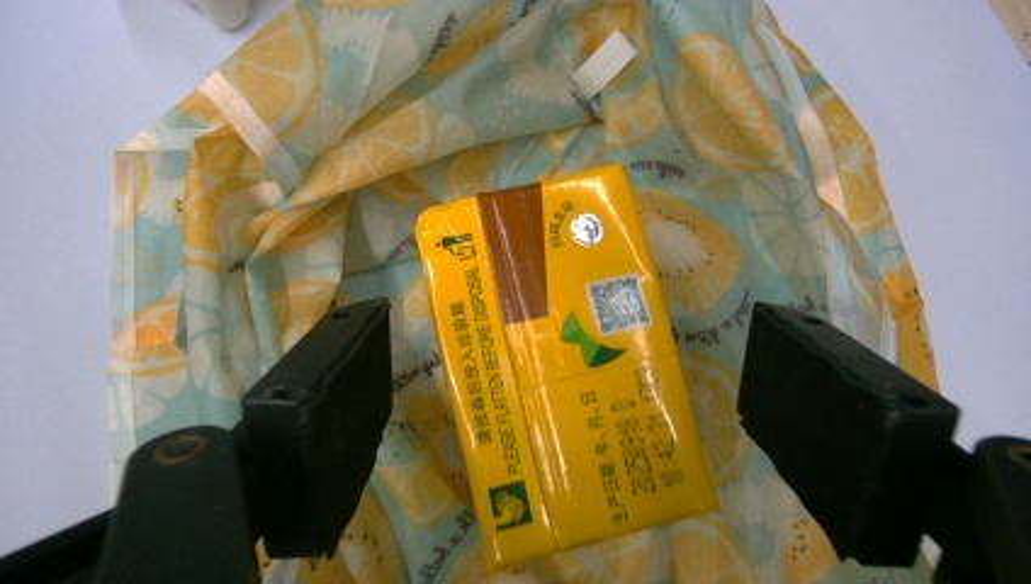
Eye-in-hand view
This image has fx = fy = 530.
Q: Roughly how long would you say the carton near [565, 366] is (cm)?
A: Around 6.2 cm.
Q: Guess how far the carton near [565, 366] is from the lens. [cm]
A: Around 9.1 cm.
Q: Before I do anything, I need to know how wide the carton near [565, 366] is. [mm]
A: Around 40 mm.
